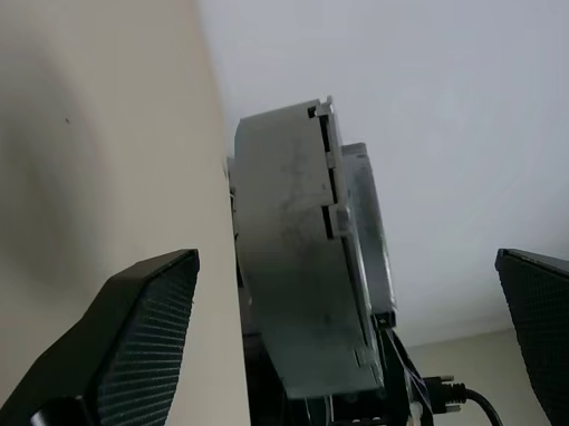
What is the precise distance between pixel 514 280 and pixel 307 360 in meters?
0.05

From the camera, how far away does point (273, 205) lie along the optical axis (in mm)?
96

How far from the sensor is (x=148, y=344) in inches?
2.88

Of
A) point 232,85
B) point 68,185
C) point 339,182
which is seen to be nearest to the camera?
point 339,182

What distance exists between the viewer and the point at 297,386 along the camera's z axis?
4.35 inches

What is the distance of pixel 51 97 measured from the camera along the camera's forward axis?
0.19m

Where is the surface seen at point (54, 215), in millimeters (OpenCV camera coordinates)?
(-92, 1, 180)

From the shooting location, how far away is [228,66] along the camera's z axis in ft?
2.44

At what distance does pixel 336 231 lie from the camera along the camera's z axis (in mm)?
91

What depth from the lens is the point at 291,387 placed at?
4.36 inches

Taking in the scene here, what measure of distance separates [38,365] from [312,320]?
55mm

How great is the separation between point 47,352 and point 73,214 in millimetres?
144

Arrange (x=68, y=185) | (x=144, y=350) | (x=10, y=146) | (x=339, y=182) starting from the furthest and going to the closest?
(x=68, y=185)
(x=10, y=146)
(x=339, y=182)
(x=144, y=350)

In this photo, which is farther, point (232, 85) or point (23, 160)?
point (232, 85)

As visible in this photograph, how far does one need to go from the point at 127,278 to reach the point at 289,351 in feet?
0.14

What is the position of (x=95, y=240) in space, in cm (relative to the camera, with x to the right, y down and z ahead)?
(-8.9, 1.3, 21.2)

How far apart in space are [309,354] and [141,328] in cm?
4.6

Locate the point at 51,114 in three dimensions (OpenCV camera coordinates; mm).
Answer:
(-96, -41, 189)

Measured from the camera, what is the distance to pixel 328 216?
91 mm

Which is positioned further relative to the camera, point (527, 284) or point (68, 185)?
point (68, 185)

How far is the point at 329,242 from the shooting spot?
0.09m

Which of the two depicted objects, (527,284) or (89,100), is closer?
(527,284)
